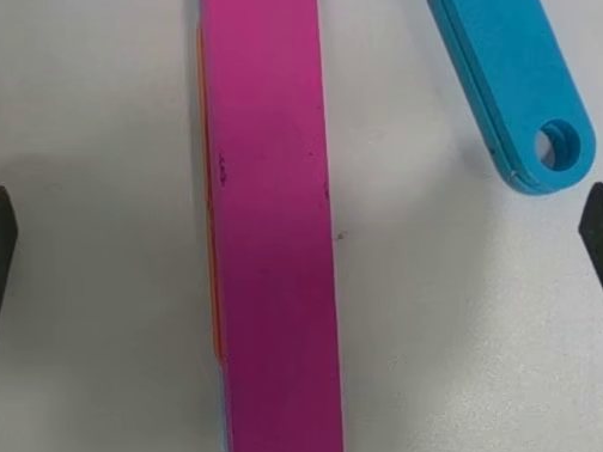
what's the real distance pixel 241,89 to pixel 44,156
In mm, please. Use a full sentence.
distance from pixel 241,89 to pixel 44,156 is roughly 35 mm

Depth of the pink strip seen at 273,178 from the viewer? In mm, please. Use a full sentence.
The camera's distance to the pink strip seen at 273,178 comes out to 129 mm.

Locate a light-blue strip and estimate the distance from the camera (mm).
487,8, 145 mm

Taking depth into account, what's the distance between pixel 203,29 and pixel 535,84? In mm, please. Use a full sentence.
The 3D distance between pixel 203,29 and pixel 535,84 comes to 63 mm.

